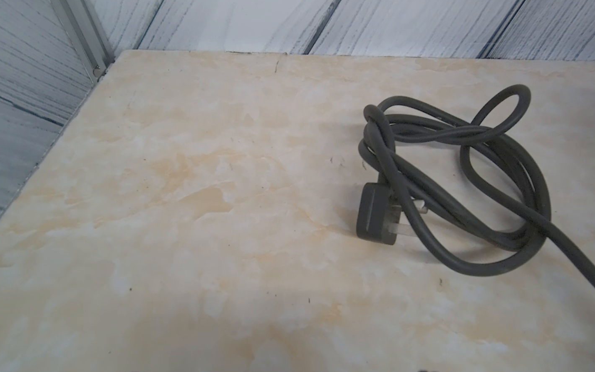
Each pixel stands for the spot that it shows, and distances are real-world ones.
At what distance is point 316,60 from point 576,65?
0.982 feet

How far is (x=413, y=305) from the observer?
0.169 metres

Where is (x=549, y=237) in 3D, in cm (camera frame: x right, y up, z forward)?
(15.4, -3.1, 18.5)

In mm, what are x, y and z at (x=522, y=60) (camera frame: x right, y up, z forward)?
(261, 135, 373)

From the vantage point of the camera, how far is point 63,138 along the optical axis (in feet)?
0.800

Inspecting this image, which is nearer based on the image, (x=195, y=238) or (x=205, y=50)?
(x=195, y=238)

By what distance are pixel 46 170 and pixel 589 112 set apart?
19.90 inches

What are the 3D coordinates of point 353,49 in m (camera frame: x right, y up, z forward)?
(0.065, 0.152, 0.367)

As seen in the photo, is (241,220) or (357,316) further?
(241,220)

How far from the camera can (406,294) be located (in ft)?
0.566

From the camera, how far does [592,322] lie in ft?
0.565

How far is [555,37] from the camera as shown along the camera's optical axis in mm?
372

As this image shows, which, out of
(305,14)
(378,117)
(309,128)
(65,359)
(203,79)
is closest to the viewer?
(65,359)

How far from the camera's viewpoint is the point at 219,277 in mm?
170

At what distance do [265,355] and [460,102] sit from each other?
296mm

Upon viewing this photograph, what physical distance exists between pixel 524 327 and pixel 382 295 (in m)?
0.081

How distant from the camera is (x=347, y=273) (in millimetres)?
178

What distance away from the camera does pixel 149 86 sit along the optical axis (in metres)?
0.300

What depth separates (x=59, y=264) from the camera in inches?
6.58

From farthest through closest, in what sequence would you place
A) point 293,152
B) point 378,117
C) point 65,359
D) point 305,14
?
point 305,14 → point 293,152 → point 378,117 → point 65,359

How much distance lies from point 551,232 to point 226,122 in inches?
9.87

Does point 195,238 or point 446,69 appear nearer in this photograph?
point 195,238

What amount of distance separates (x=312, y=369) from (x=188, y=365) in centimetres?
6.7
